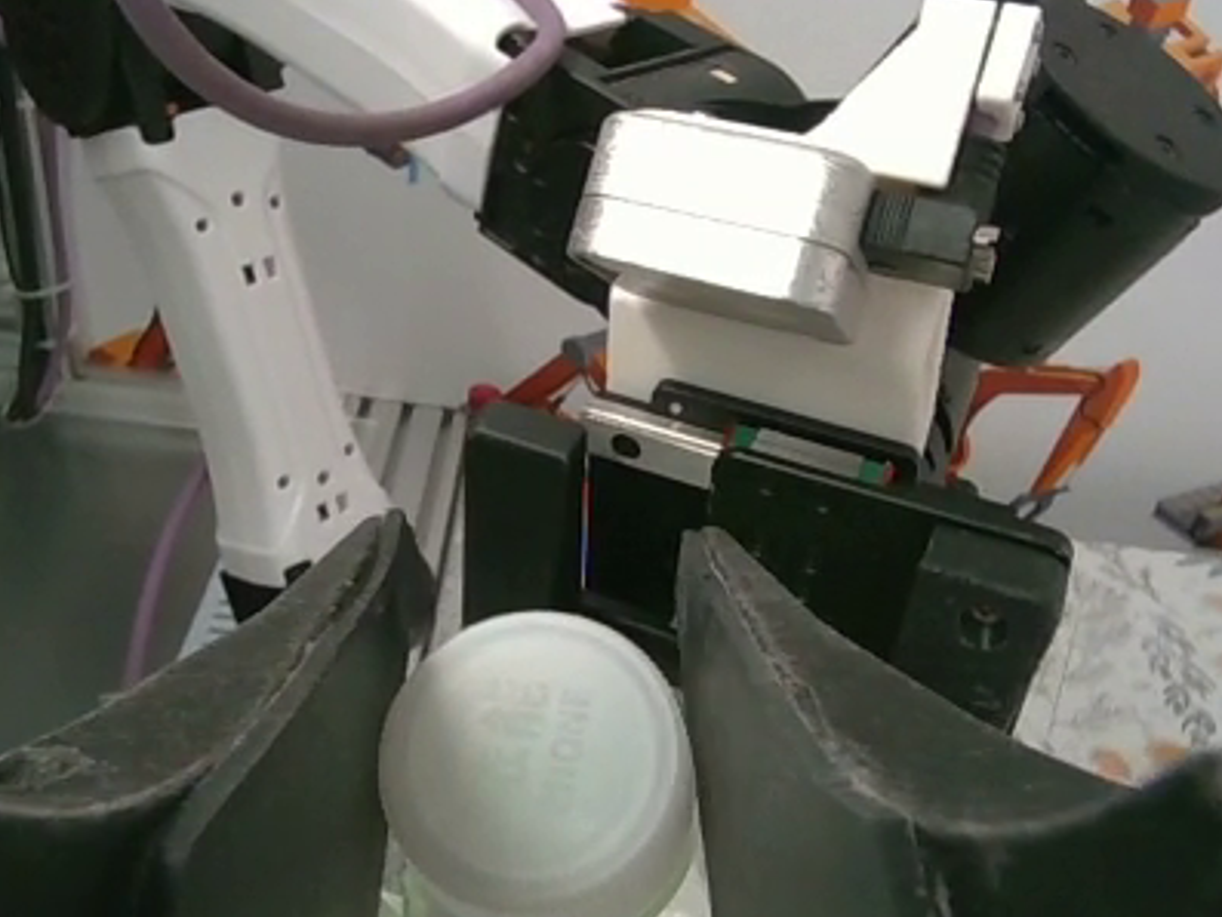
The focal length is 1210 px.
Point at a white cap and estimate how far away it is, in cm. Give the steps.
Position in the image: (534, 749)
Edges: (418, 870), (672, 701)
Apparent size = sqrt((672 - 418)^2 + (870 - 701)^2) = 305 px
Actual size: about 3.0 cm
Distance = focal length * actual size / apparent size = 1210 * 3.0 / 305 = 11.9 cm
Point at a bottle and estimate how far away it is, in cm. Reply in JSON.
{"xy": [561, 872], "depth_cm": 11.3}
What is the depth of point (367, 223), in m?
0.79
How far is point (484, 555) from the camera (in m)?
0.23
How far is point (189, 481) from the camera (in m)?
0.78
